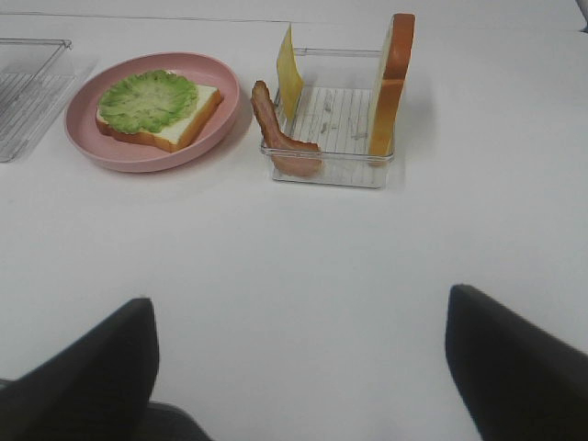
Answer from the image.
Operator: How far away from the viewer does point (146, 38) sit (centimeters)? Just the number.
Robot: 69.6
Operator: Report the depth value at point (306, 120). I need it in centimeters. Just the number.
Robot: 55.3
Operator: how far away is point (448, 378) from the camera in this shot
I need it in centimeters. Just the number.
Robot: 34.7
